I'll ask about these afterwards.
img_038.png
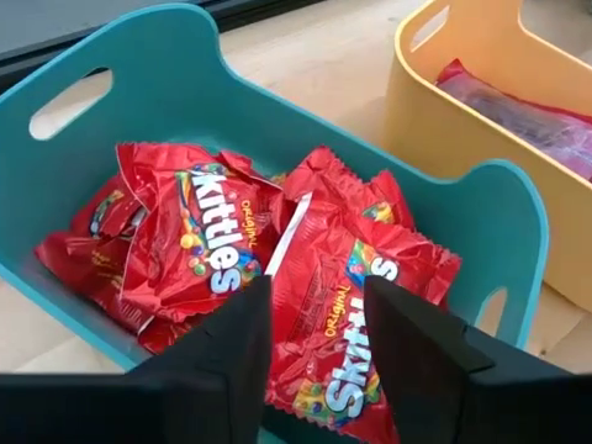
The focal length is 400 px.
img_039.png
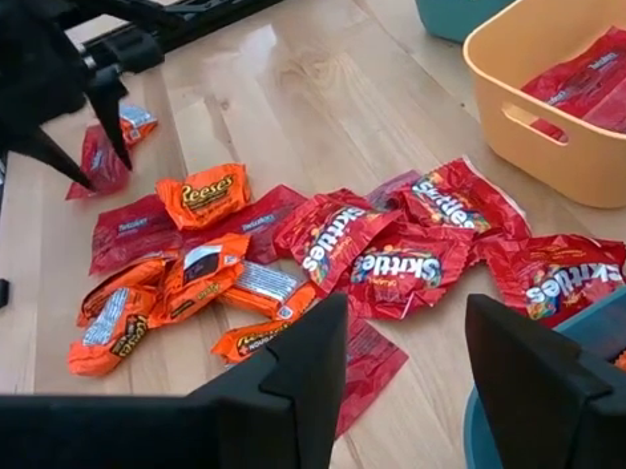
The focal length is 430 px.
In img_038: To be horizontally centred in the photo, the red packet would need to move right.
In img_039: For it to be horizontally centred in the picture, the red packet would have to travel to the right.
